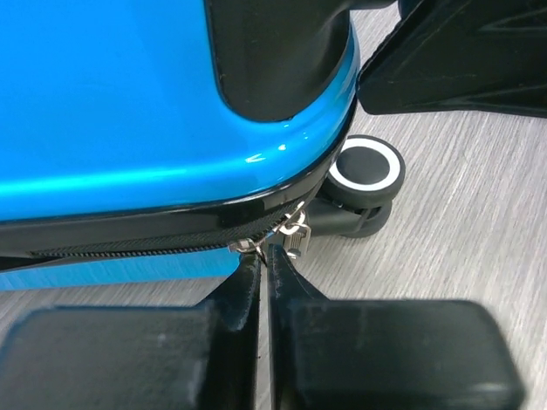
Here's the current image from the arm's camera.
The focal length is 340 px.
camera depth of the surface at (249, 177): 0.099 meters.
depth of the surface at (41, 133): 0.084 meters.
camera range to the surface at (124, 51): 0.070 meters.
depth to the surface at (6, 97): 0.076 meters.
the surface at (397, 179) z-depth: 0.212 meters.
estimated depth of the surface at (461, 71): 0.080 meters.
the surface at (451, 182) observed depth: 0.269 meters.
